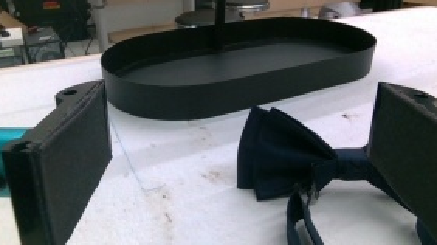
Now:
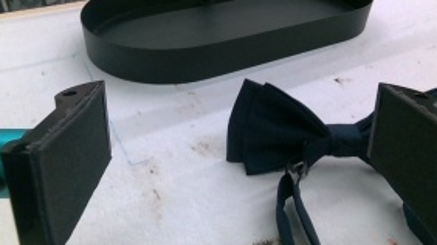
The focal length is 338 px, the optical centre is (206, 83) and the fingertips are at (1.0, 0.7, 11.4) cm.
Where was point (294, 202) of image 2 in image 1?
[305, 223]
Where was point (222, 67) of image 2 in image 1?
[232, 105]
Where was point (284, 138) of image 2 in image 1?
[292, 162]
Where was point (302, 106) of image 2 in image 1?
[309, 130]
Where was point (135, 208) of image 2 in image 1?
[147, 230]
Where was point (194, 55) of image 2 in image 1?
[205, 91]
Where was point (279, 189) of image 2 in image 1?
[289, 210]
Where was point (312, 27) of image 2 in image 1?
[317, 67]
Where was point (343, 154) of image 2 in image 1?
[351, 177]
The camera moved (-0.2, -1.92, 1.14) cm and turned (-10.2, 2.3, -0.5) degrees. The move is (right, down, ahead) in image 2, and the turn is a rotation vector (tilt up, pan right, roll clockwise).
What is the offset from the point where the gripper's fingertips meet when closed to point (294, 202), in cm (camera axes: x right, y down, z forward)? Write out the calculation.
Match in image 1: (305, 223)
Lens distortion: small
With the camera's turn undone = (305, 223) rotated by (10.2, -2.3, 0.5) degrees = (285, 156)
Shift in y = 156 − 202 = -46 px
Pixels from centre = 156 − 83 = 73 px
Depth = (focal length × move down − pixels from centre × move ahead) / shift = (338 × (-1.92) − 73 × 1.14) / (-46) = (-648.96 − 83.22) / (-46) = -732.18 / (-46) = 15.9 cm
Right of the camera = (x − centre x) × depth / focal length = (294 − 206) × 15.9 / 338 = 4.1 cm
Down from the camera = (y − centre y) × depth / focal length = (202 − 83) × 15.9 / 338 = 5.6 cm
From the fingertips = (right, down, depth) − fingertips = (4.1, 5.6, 15.9) − (1.0, 0.7, 11.4) = (3.1, 4.9, 4.5) cm
Would the fingertips close on that exact spot? no
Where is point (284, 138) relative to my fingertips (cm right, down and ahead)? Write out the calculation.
Match in image 1: (292, 162)
Lens distortion: small
With the camera's turn undone = (292, 162) rotated by (10.2, -2.3, 0.5) degrees = (275, 101)
Shift in y = 101 − 138 = -37 px
Pixels from centre = 101 − 83 = 18 px
Depth = (focal length × move down − pixels from centre × move ahead) / shift = (338 × (-1.92) − 18 × 1.14) / (-37) = (-648.96 − 20.52) / (-37) = -669.48 / (-37) = 18.1 cm
Right of the camera = (x − centre x) × depth / focal length = (284 − 206) × 18.1 / 338 = 4.2 cm
Down from the camera = (y − centre y) × depth / focal length = (138 − 83) × 18.1 / 338 = 2.9 cm
From the fingertips = (right, down, depth) − fingertips = (4.2, 2.9, 18.1) − (1.0, 0.7, 11.4) = (3.2, 2.2, 6.7) cm
Would the fingertips close on that exact spot? no
